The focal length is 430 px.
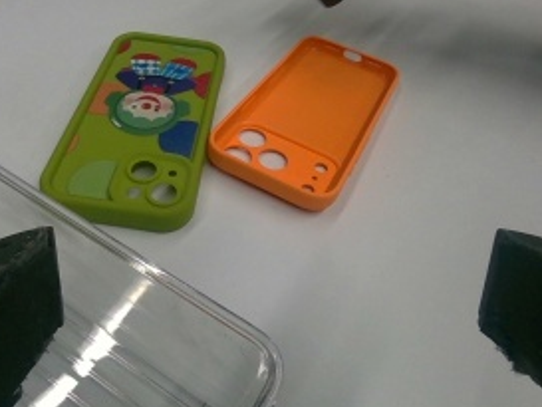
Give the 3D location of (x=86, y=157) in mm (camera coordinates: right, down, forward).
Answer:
(-94, -23, 213)

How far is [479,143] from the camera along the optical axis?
11.40 inches

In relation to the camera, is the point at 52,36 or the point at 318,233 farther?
the point at 52,36

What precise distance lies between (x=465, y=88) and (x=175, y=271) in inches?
10.09

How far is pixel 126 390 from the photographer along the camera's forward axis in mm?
156

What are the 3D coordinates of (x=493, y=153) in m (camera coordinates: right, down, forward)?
(0.139, -0.031, 0.285)

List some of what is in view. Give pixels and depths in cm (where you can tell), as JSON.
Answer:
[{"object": "green case", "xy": [135, 134], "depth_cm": 22.9}, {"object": "clear tray", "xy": [110, 354]}]

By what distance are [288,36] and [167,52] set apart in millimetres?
104

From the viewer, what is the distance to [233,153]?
24.4 centimetres

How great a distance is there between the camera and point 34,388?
0.493 feet

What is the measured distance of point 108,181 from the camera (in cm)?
20.5

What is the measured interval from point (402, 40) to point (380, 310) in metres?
0.25

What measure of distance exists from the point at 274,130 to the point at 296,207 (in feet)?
0.19

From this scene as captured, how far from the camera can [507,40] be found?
0.39 meters

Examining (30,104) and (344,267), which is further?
(30,104)

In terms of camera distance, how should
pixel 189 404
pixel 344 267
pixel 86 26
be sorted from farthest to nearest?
1. pixel 86 26
2. pixel 344 267
3. pixel 189 404

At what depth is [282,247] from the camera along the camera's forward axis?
21.1cm

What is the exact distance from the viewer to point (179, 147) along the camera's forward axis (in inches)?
8.94
